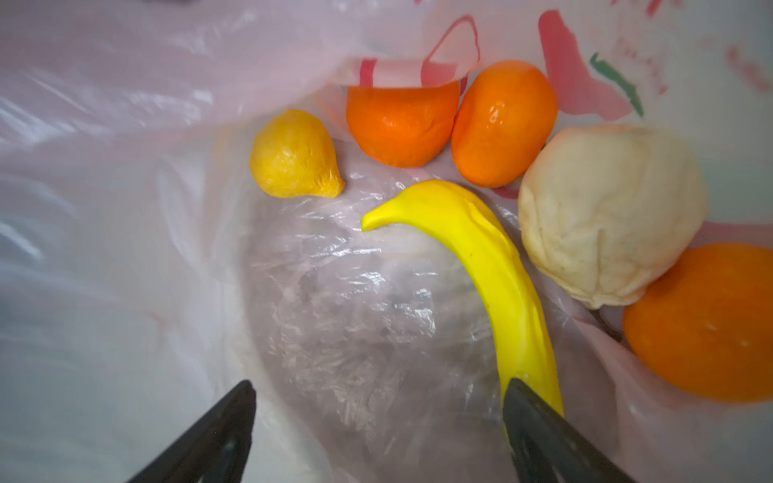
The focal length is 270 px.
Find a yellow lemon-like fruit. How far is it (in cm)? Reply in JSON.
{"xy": [294, 166], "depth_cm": 16.1}
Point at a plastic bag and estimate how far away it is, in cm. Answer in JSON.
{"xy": [165, 272], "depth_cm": 21.1}
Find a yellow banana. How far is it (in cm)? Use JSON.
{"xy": [436, 205], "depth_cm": 14.8}
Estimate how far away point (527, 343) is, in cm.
11.3
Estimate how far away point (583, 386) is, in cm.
14.0
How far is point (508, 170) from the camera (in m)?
0.149
